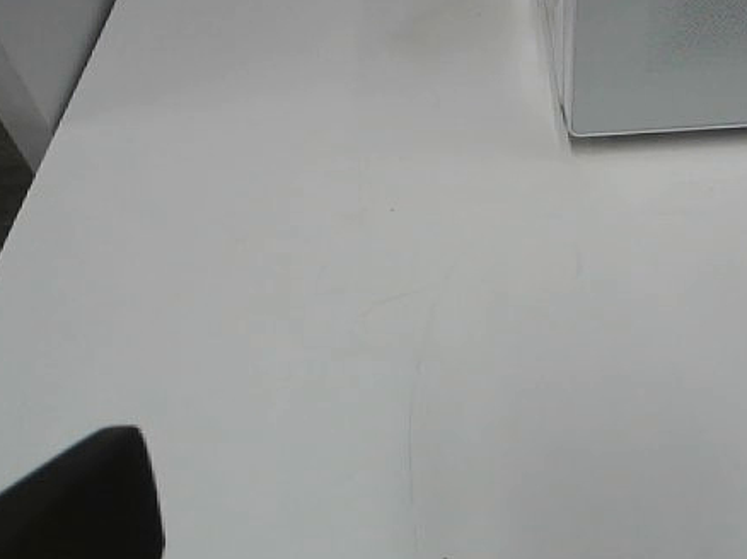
<question>State the gripper-frame displacement from the fingertips to the microwave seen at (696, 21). Use centimetres.</question>
<answer>11.7 centimeters to the right, 4.2 centimeters up and 37.6 centimeters forward</answer>
